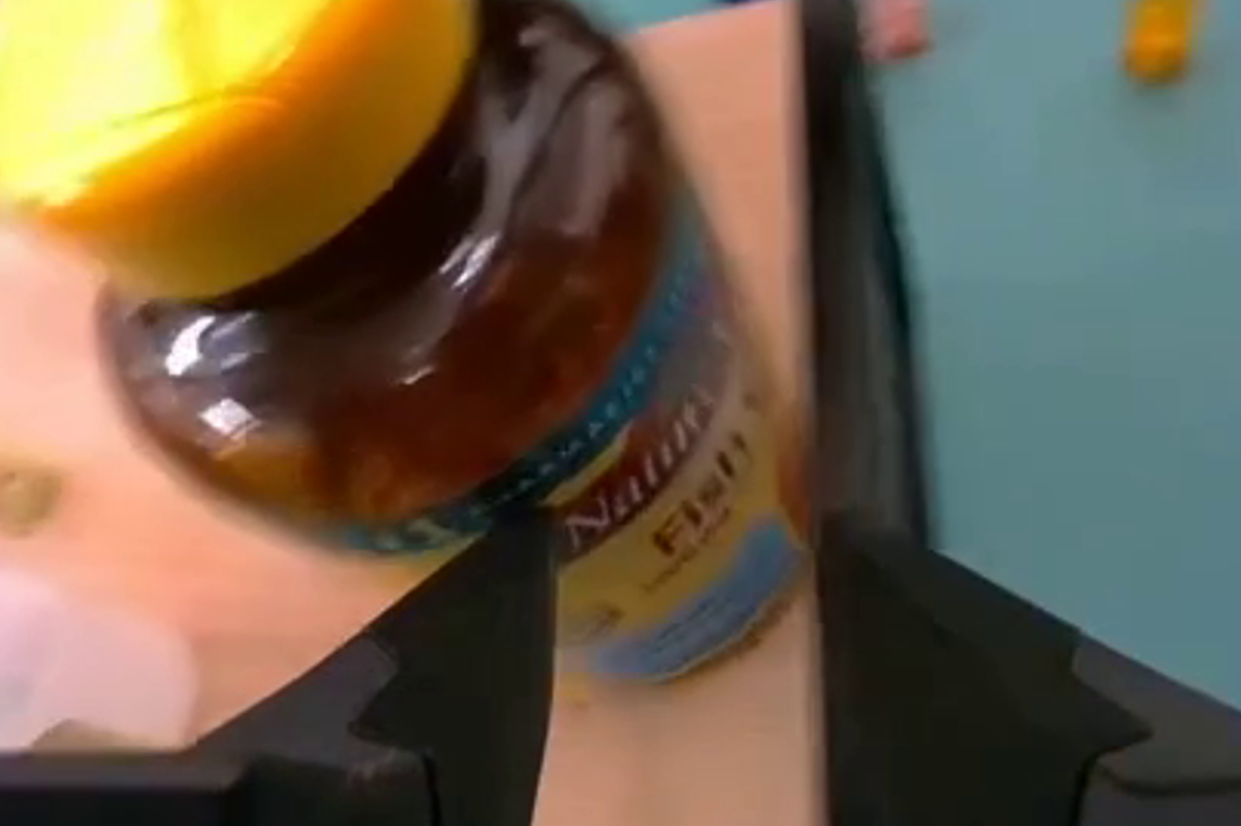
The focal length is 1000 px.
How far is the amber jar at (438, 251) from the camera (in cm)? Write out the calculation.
True size ≈ 6.0 cm
Endpoints: (152, 444), (651, 108)
Size in pixels = √((651 − 152)² + (444 − 108)²) = 602 px
Depth = focal length × true size ÷ size in pixels = 1000 × 6.0 ÷ 602 = 10.0 cm
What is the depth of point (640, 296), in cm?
9.9
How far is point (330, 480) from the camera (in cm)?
9.5
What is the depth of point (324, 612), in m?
0.210
